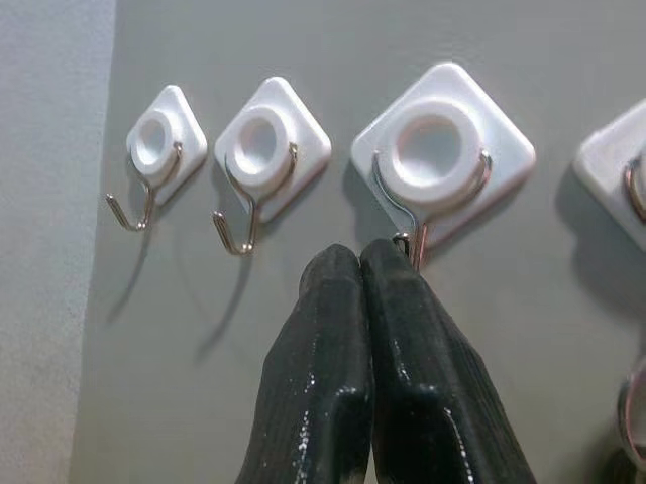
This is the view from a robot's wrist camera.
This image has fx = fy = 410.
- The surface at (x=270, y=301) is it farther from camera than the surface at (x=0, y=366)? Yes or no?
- No.
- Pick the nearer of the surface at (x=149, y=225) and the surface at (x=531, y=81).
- The surface at (x=531, y=81).
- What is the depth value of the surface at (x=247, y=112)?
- Roughly 0.134 m.
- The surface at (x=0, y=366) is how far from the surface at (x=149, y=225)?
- Roughly 0.148 m.
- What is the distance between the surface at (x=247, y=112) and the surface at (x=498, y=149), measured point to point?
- Roughly 0.079 m.
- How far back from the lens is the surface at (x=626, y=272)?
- Roughly 0.085 m.
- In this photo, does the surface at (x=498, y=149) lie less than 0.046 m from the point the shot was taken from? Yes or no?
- No.
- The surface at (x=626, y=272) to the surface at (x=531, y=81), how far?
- Roughly 0.046 m.
